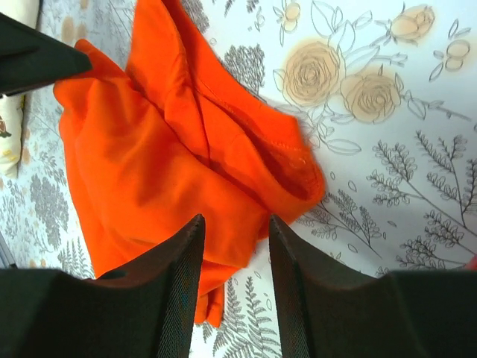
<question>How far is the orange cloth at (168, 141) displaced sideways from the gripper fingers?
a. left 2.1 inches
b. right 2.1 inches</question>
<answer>a</answer>
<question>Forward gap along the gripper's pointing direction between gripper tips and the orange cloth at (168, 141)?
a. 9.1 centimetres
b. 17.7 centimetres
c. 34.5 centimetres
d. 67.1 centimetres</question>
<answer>a</answer>
